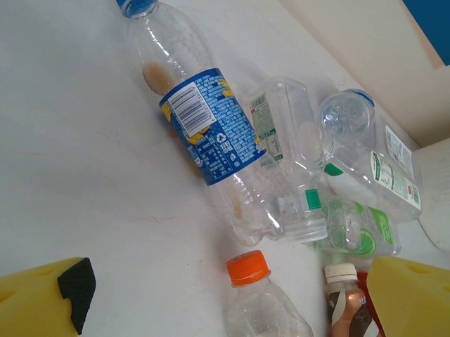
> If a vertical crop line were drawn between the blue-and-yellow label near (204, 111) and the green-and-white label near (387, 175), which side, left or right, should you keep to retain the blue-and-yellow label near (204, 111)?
left
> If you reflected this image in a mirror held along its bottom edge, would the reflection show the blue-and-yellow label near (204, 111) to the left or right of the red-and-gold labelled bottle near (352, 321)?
left
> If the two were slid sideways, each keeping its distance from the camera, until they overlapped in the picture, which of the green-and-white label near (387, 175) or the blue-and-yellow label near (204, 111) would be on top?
the blue-and-yellow label
